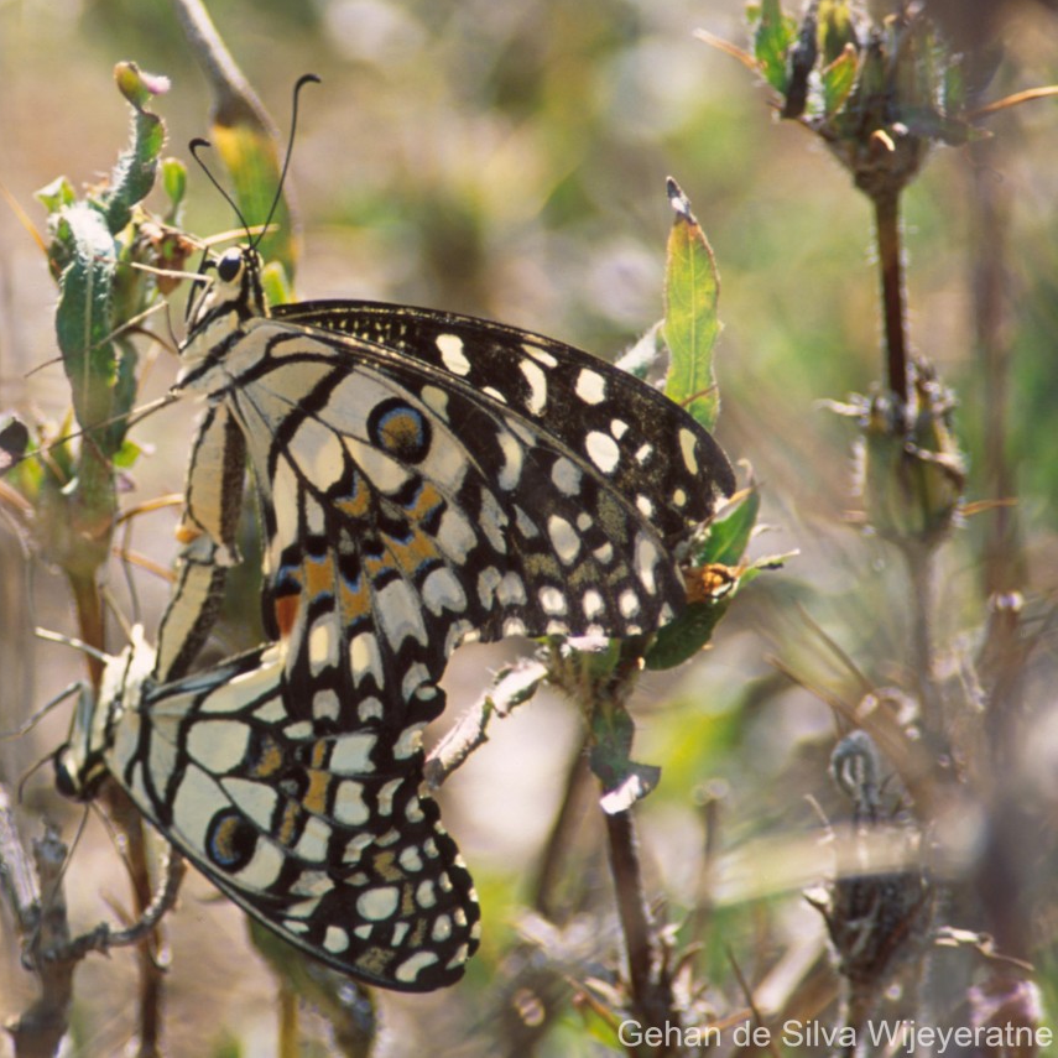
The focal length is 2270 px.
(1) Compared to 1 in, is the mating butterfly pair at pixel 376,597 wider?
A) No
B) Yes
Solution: B) Yes
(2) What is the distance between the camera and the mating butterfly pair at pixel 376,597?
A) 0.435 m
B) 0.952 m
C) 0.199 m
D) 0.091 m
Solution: C) 0.199 m
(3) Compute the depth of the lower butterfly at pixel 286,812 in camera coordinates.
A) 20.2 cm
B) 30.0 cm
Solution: A) 20.2 cm
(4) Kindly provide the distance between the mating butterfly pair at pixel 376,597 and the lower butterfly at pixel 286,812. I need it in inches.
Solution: 0.8 in
